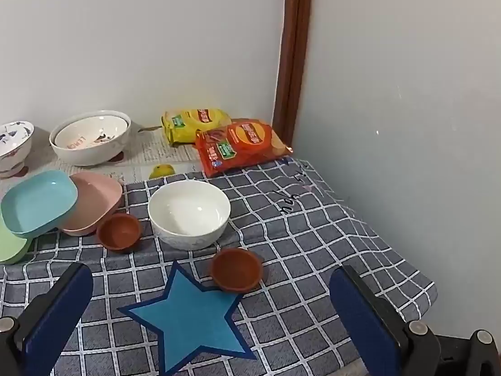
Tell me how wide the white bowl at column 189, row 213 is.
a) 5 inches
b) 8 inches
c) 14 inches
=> a
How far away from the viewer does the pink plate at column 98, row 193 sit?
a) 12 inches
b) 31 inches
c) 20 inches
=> c
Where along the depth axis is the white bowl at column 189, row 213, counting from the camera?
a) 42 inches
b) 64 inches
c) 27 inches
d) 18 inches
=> d
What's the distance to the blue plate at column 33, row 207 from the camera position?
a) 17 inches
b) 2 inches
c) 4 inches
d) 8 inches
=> a
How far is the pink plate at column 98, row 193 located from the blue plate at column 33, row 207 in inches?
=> 5 inches
